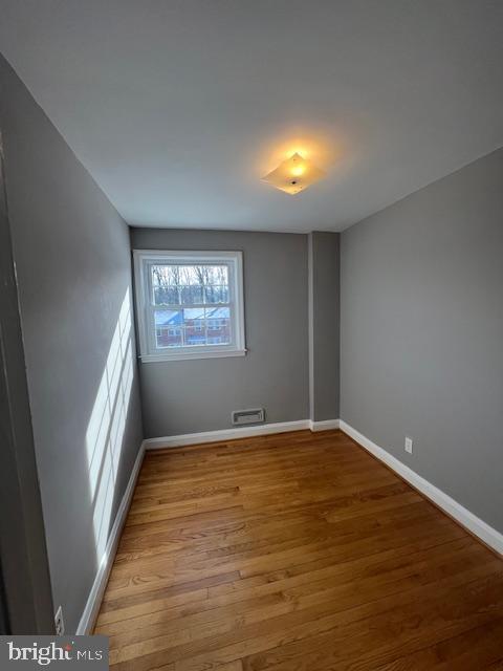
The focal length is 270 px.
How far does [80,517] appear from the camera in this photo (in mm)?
1244

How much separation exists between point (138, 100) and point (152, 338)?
2.11 metres

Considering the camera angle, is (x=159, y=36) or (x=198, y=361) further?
(x=198, y=361)

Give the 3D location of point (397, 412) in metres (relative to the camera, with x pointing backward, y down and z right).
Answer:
(-2.37, 0.67, 1.28)

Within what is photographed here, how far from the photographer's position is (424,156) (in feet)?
5.25

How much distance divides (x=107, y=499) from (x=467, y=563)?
7.00 feet

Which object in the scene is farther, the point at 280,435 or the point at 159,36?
the point at 280,435

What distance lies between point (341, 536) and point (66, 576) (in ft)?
4.98

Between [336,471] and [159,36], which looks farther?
[336,471]

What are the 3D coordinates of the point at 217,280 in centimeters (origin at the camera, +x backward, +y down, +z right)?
(-300, -61, -38)

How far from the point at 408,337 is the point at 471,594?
1.57 m

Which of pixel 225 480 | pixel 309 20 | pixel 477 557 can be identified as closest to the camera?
pixel 309 20

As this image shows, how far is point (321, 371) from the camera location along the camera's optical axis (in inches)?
124

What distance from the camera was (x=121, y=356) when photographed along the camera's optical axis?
7.10 ft

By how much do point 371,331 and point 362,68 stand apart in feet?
6.81

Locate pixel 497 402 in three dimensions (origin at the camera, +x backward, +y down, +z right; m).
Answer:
(-1.62, 0.40, 1.47)

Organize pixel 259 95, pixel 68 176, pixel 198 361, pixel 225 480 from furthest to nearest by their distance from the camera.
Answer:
pixel 198 361, pixel 225 480, pixel 68 176, pixel 259 95

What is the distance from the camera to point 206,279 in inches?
117

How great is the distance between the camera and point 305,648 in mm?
1176

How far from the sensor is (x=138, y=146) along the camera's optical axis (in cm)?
142

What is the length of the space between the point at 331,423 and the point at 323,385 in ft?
1.59

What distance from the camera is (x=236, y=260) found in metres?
2.95

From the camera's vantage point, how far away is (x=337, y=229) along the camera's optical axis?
117 inches
